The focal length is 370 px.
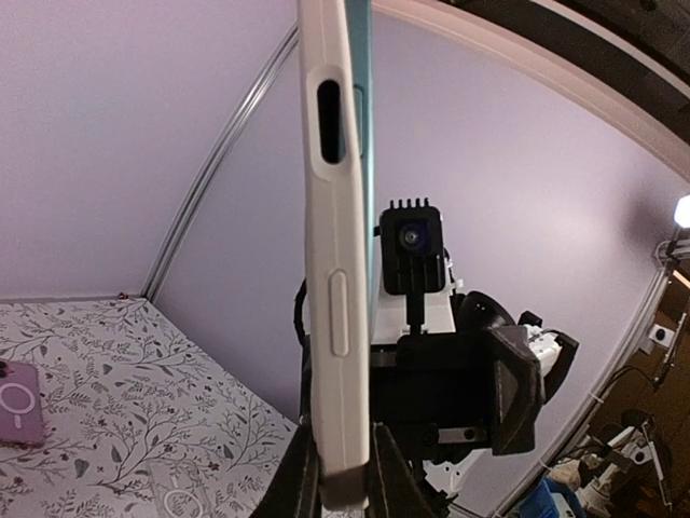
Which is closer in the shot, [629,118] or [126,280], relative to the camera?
[126,280]

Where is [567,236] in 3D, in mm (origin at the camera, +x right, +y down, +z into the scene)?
(463, -35, 657)

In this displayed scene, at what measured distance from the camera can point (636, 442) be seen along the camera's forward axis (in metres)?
0.58

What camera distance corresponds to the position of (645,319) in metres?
0.58

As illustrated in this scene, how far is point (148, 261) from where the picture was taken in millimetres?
840

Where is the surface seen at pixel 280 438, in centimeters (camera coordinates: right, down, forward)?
(-11.7, 35.6, 64.4)

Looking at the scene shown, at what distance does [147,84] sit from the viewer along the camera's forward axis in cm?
57.1

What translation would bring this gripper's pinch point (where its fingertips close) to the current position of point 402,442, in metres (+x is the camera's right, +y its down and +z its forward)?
(0.031, 0.045, 0.077)

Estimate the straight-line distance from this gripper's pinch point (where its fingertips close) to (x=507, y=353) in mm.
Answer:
91

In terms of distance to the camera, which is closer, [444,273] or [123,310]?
[444,273]

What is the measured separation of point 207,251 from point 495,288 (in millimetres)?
660

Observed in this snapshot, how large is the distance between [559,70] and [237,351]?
2291 millimetres

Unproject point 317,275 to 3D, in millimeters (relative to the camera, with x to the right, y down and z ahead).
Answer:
(-5, 4, 69)

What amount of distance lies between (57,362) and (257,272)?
0.47 m

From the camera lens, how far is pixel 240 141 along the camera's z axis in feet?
2.81

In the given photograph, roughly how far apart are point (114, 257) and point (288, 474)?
829 millimetres

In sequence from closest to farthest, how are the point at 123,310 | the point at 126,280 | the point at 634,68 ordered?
the point at 123,310 < the point at 126,280 < the point at 634,68

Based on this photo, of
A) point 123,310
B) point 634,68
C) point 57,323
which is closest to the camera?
point 57,323

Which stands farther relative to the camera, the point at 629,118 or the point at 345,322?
the point at 629,118

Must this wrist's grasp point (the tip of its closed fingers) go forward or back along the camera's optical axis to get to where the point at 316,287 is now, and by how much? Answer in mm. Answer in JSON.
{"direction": "back", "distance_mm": 24}

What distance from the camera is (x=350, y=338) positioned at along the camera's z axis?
0.228ft

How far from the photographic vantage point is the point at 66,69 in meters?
0.41

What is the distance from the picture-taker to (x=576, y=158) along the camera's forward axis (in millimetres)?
658

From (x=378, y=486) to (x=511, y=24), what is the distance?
2556 millimetres

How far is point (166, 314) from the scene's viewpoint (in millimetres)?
882

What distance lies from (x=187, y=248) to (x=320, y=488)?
0.90m

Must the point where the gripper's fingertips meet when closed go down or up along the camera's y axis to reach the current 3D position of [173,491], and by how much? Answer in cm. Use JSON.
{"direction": "down", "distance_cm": 26.5}
